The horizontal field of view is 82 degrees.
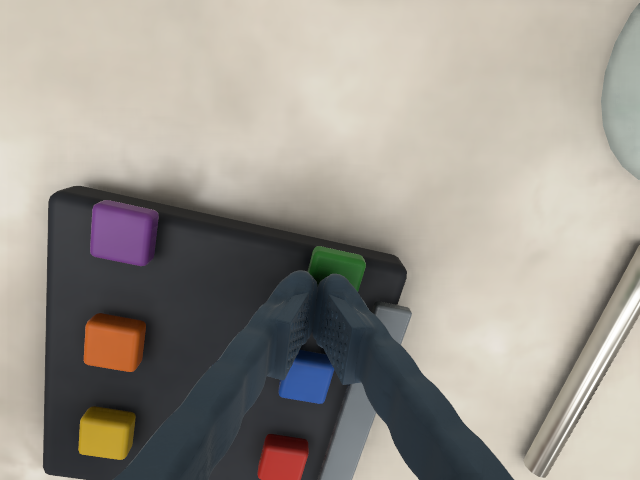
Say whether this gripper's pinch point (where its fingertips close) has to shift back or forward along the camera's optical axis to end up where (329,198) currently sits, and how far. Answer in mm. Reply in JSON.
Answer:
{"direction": "forward", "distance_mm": 27}

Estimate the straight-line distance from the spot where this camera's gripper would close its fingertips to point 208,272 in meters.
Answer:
0.06

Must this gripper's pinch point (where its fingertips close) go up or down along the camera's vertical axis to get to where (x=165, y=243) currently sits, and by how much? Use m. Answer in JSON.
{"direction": "up", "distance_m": 0.028}

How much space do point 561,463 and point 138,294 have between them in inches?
12.34

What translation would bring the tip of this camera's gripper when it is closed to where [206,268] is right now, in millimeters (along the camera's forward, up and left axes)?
(10, 15, 54)

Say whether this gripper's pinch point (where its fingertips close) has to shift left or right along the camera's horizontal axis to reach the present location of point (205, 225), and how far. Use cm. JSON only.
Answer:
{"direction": "left", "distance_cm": 5.3}

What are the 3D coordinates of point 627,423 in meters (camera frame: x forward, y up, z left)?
(0.262, -0.130, -0.218)

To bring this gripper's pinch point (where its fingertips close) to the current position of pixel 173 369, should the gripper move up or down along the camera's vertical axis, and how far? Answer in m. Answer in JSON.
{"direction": "down", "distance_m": 0.041}

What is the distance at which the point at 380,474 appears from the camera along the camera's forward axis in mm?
267

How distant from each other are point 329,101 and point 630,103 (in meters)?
0.15

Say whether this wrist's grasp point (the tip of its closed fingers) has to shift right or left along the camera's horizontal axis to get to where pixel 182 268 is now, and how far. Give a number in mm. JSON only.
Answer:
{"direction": "left", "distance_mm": 66}

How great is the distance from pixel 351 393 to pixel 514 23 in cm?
20.5

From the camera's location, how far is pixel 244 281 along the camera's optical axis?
187 millimetres

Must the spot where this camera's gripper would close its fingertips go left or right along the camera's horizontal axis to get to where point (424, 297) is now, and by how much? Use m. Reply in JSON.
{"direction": "right", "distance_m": 0.066}

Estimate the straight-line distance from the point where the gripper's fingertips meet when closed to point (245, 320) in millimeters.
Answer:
44

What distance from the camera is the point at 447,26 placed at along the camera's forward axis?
177mm

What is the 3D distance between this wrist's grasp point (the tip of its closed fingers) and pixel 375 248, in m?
0.06

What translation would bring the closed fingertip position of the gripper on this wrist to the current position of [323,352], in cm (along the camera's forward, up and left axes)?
(2.8, -3.2, -0.5)

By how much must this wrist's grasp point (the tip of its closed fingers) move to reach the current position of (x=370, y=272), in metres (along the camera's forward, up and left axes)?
(0.014, 0.013, -0.028)

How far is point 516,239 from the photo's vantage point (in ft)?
0.70
